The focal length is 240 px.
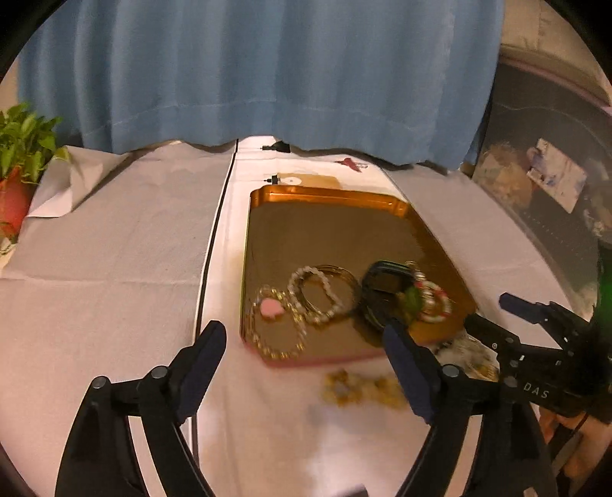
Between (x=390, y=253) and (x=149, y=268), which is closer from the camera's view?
(x=149, y=268)

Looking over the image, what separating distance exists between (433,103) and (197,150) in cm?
53.4

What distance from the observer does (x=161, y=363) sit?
16.1cm

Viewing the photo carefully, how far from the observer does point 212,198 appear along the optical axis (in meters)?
0.34

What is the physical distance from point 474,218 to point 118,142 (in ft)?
2.62

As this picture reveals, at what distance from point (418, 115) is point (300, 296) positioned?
44.1cm

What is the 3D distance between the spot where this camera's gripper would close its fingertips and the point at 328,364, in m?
0.08

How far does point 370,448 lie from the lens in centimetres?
13.3

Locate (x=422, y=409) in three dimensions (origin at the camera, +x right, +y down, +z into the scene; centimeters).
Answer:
(4.2, 5.3, 6.4)

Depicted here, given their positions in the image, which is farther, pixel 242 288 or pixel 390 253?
pixel 390 253

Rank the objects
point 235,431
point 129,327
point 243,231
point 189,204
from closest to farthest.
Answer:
point 235,431, point 129,327, point 243,231, point 189,204

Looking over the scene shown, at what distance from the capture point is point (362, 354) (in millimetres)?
189

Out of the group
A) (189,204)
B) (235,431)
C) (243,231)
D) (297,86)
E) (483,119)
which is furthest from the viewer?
(483,119)

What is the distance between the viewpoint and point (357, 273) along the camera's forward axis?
0.26m

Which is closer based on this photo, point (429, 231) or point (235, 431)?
point (235, 431)

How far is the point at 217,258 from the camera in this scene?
253mm

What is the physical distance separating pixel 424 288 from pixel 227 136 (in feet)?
1.52

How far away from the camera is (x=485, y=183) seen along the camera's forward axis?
525 millimetres

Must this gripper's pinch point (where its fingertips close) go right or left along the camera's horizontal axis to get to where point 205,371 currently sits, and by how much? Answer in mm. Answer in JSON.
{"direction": "left", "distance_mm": 40}

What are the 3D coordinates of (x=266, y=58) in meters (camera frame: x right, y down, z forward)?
(-0.078, -0.416, 0.350)

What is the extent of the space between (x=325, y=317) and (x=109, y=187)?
48.2cm

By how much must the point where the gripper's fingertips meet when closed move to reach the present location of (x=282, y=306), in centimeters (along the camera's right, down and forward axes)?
(-1.9, 0.8, 8.4)

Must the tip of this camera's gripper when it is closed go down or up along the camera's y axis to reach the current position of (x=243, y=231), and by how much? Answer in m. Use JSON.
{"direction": "up", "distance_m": 0.070}

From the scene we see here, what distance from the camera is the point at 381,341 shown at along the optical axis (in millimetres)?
202

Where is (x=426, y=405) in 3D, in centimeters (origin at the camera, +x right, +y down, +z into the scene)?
(4.2, 5.0, 6.2)

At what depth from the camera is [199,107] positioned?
0.38m

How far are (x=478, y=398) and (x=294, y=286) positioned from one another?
7.62 inches
